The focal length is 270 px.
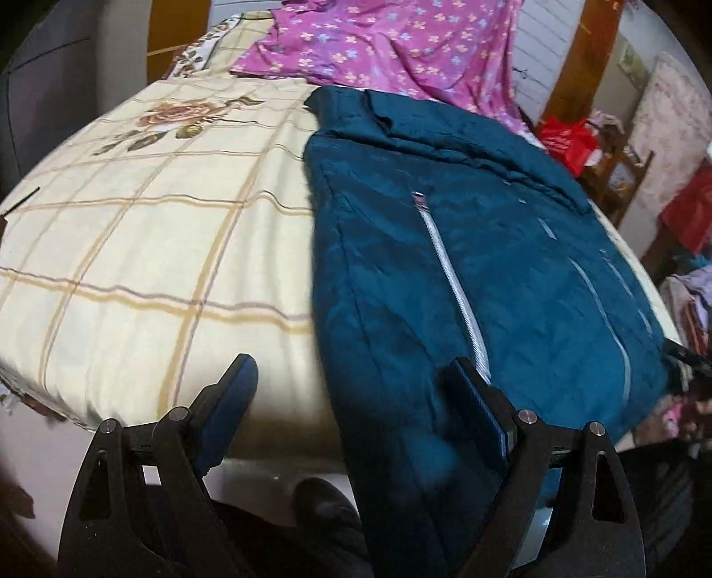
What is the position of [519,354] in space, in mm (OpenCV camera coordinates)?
(98, 37, 135)

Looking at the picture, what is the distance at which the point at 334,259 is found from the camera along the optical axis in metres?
0.146

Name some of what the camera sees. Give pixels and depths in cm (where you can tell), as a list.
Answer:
- purple flowered cloth (392, 49)
- silver pocket zip (450, 271): 17.2 cm
- dark teal quilted jacket (467, 249): 19.4 cm

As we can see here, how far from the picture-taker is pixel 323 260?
148 millimetres

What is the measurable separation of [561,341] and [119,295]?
28.8 centimetres

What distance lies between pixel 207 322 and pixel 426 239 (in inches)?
6.00

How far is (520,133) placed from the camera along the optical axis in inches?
35.40

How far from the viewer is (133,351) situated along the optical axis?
107 mm

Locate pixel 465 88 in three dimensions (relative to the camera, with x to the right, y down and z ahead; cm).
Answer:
(49.6, -88.8, 88.1)

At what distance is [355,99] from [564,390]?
409mm

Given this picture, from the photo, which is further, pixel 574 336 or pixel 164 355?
pixel 574 336

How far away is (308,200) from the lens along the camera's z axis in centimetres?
20.8

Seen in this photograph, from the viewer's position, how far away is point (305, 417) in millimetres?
109

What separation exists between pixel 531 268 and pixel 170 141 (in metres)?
0.430

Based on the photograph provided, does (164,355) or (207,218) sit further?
(207,218)

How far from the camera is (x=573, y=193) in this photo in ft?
1.131

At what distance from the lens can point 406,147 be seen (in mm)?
280

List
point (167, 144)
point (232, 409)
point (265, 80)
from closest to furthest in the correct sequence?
point (232, 409) < point (167, 144) < point (265, 80)
